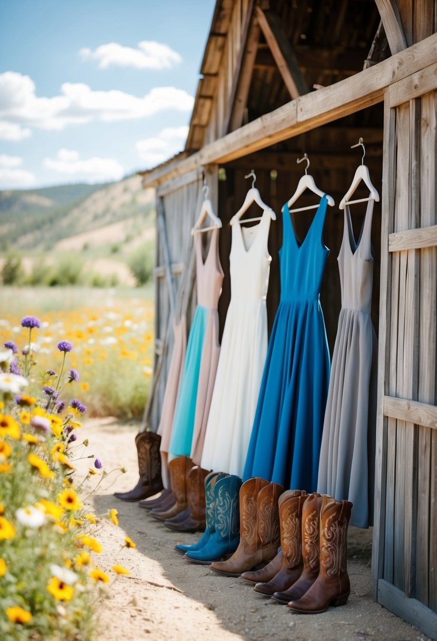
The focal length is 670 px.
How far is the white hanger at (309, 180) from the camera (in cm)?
400.6
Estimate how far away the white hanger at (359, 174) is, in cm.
361.7
